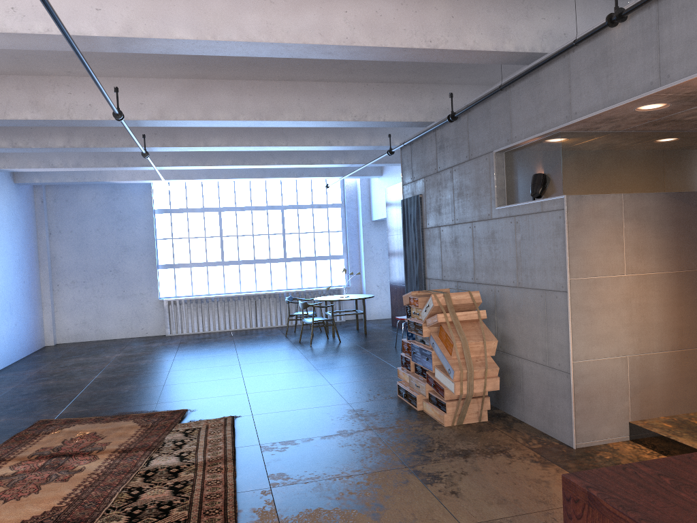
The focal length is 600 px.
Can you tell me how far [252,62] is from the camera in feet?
22.5

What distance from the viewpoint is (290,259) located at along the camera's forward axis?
15.2 metres

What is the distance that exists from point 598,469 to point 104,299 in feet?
45.4

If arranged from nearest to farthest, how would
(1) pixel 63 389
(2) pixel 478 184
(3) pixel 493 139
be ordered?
(3) pixel 493 139
(2) pixel 478 184
(1) pixel 63 389

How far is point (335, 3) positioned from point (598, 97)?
7.32ft

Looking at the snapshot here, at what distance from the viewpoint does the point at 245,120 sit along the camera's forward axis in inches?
297

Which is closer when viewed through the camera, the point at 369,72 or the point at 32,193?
the point at 369,72

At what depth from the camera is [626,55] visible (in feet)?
13.8

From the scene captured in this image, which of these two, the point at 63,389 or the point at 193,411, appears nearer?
the point at 193,411

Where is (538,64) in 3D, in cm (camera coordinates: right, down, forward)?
(139, -178, 510)

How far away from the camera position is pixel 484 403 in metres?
5.99

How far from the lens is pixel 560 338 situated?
5220 millimetres

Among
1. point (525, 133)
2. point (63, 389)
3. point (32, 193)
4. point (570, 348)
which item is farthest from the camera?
point (32, 193)

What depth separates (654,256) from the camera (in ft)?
17.3

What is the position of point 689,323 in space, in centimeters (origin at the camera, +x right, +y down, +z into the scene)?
(282, 44, 538)

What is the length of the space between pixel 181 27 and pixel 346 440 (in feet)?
12.5

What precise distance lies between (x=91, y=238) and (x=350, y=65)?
932cm

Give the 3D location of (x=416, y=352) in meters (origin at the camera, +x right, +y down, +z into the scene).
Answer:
(0.47, 0.86, 6.71)

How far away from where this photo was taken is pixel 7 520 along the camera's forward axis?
165 inches

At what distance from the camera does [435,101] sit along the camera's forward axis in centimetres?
819

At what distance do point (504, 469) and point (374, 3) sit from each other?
3.94 meters

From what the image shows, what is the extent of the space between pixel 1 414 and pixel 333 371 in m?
4.26

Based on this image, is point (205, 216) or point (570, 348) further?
point (205, 216)
